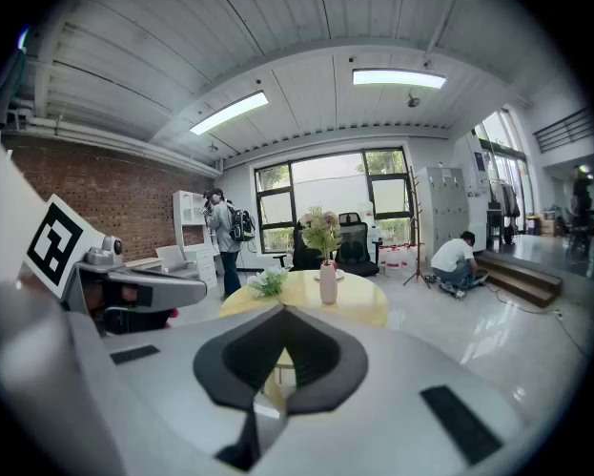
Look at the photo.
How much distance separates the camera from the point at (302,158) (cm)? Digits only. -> 305.4
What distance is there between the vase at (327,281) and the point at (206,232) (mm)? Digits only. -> 3216
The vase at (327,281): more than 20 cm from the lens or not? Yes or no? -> Yes.
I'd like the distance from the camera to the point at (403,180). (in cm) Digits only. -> 261.6
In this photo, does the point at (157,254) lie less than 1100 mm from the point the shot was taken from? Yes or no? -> No.
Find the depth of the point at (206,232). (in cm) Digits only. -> 285.9
